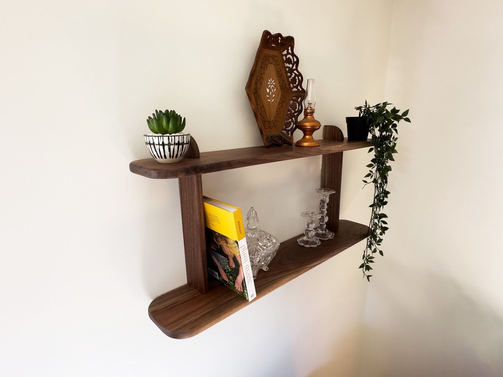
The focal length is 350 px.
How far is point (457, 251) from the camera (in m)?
1.54
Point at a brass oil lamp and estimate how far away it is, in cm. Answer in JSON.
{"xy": [309, 118], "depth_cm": 109.2}
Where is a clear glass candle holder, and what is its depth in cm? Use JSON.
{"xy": [323, 216], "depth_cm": 133.9}
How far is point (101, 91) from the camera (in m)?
0.79
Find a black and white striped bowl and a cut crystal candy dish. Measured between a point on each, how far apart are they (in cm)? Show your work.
Black and white striped bowl: pixel (167, 147), depth ≈ 75.7 cm
Cut crystal candy dish: pixel (259, 244), depth ≈ 103.1 cm
Difference in the image plane ≈ 32.2 cm
Depth difference = 103.1 − 75.7 = 27.4 cm
Straight-line distance = √(difference in the image plane² + depth difference²) = √(32.2² + 27.4²) = 42.3 cm
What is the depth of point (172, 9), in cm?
85.7
